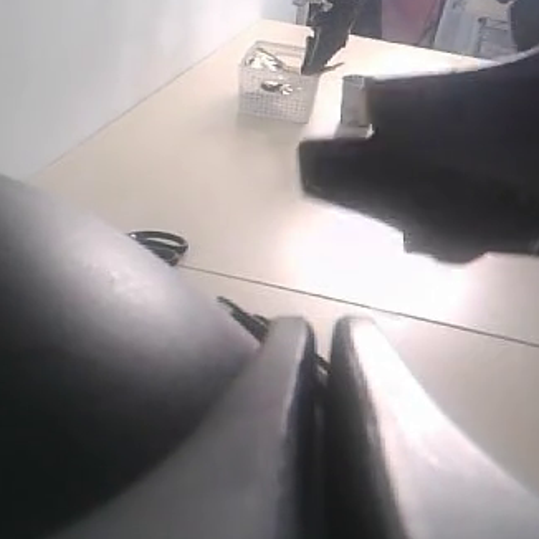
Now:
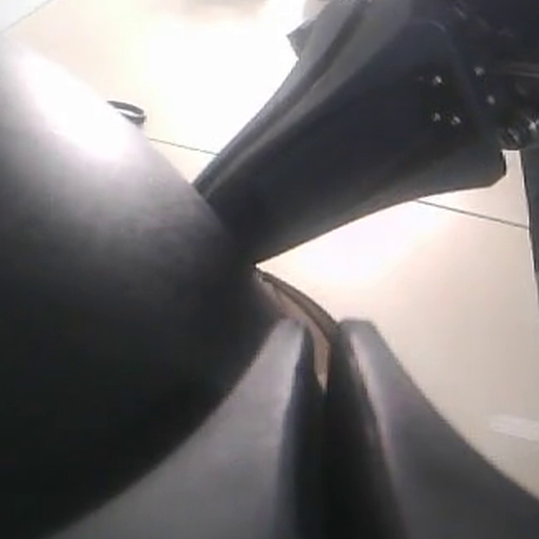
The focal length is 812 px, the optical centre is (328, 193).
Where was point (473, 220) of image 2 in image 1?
[520, 348]
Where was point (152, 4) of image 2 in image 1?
[195, 131]
